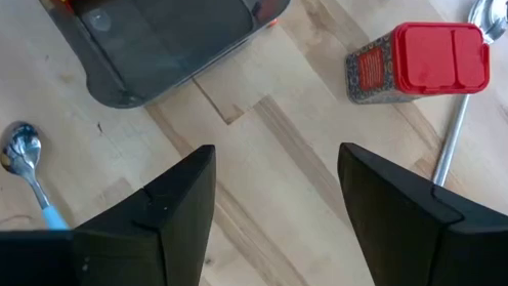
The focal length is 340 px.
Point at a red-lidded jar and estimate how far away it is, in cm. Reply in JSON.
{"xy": [425, 60], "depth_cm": 21.4}
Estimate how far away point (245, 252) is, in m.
0.267
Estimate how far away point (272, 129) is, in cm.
27.9
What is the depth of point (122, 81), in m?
0.261
